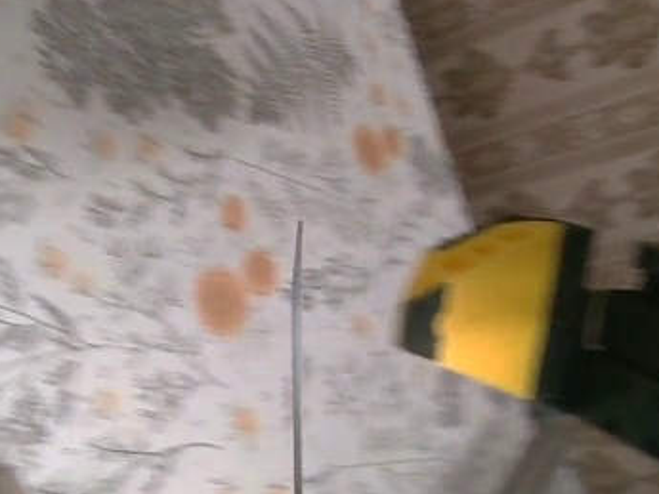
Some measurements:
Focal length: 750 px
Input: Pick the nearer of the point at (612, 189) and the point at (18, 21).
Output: the point at (18, 21)
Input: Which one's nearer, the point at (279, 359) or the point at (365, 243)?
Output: the point at (279, 359)
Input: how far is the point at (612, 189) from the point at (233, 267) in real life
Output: 0.415 m
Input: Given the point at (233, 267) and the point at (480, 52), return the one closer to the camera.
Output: the point at (233, 267)
